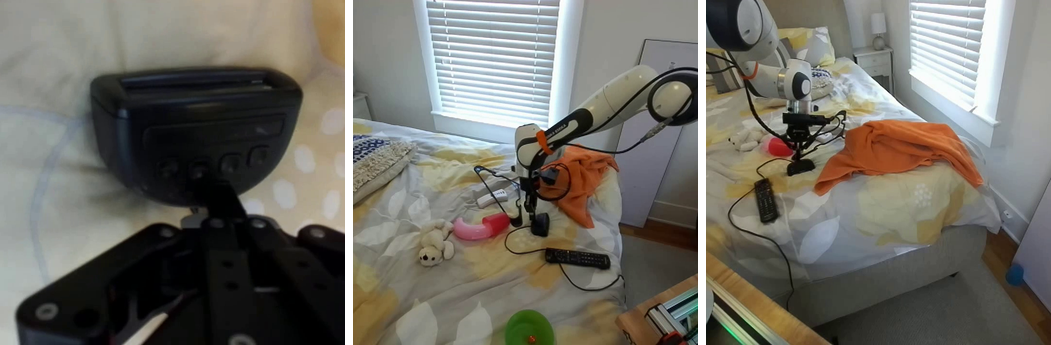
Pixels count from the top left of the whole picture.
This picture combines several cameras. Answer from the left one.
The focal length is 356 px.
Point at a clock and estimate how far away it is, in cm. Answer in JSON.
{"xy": [196, 133], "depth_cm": 14.5}
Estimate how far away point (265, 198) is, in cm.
20.3
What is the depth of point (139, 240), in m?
0.12
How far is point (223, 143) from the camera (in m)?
0.15
